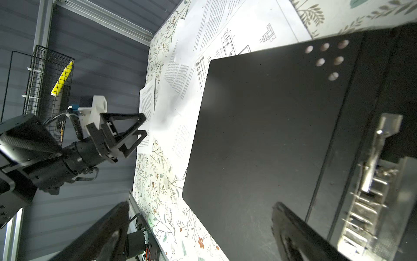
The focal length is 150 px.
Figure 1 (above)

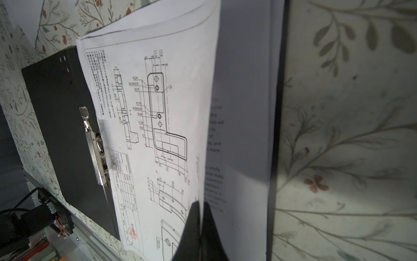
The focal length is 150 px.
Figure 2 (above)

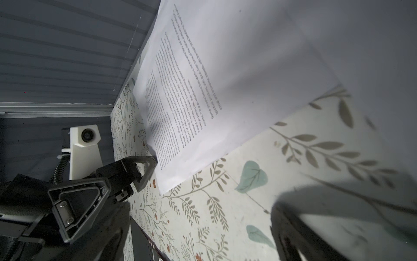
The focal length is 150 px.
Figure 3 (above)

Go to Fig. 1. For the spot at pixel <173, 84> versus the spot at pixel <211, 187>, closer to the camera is the spot at pixel <211, 187>.
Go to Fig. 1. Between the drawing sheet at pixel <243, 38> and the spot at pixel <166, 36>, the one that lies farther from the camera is the spot at pixel <166, 36>.
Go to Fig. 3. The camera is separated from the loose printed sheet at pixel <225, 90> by 12.2 centimetres.
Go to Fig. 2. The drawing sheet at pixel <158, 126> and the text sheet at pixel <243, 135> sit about 8.5 centimetres from each other.
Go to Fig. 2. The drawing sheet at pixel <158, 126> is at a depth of 14.8 centimetres.
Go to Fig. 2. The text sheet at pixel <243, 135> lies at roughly 10.9 centimetres from the camera.
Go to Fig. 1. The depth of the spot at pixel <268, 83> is 20.6 centimetres.
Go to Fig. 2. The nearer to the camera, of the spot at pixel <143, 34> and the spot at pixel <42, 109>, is the spot at pixel <143, 34>.
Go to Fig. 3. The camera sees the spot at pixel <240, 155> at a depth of 11.5 centimetres.
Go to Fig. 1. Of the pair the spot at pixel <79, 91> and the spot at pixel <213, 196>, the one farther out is the spot at pixel <79, 91>.
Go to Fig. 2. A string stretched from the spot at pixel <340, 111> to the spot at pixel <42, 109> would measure 45.9 centimetres.
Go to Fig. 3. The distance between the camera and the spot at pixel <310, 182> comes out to 7.9 centimetres.
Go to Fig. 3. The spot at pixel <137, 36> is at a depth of 31.2 centimetres.
